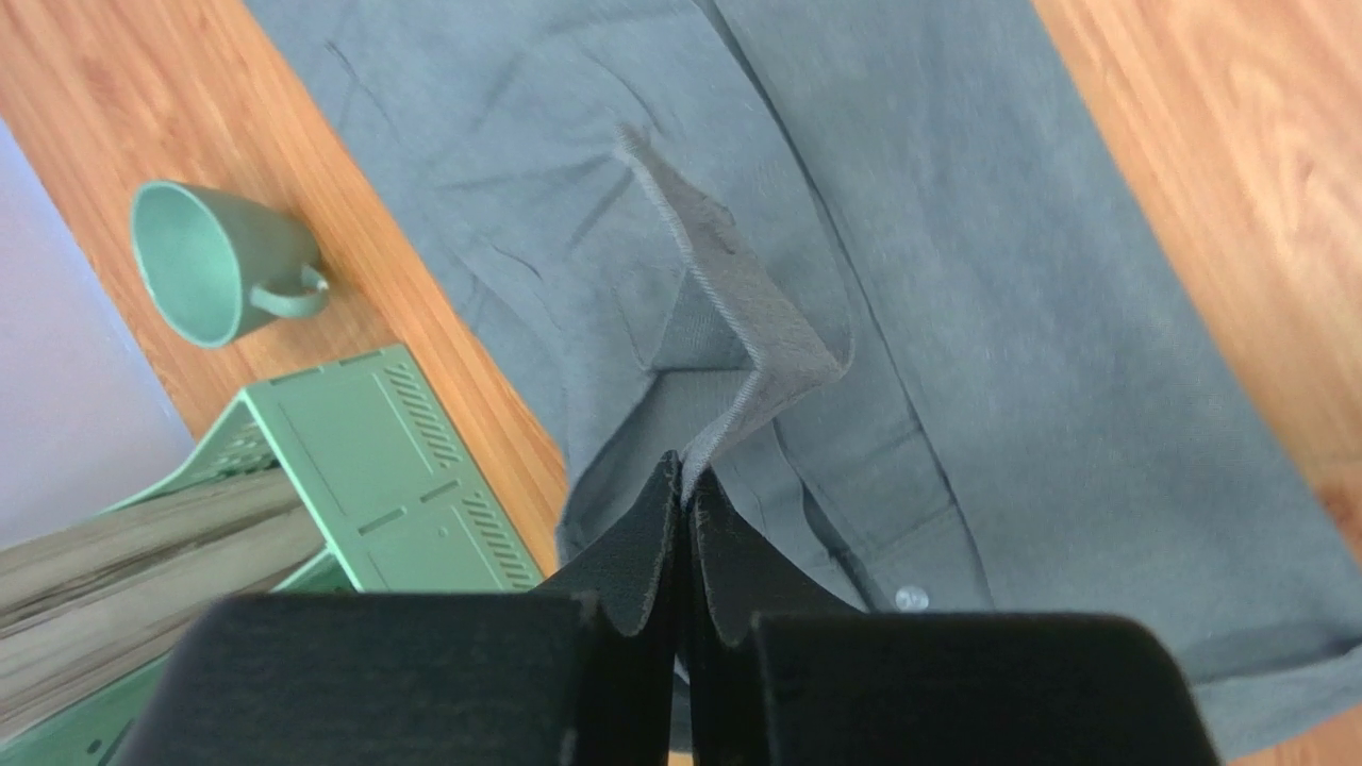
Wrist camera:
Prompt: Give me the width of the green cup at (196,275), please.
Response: about 9.4 cm

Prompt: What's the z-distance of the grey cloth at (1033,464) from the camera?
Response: about 23.3 cm

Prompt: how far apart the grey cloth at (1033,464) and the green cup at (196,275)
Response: about 43.9 cm

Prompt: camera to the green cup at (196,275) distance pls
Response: about 39.1 cm

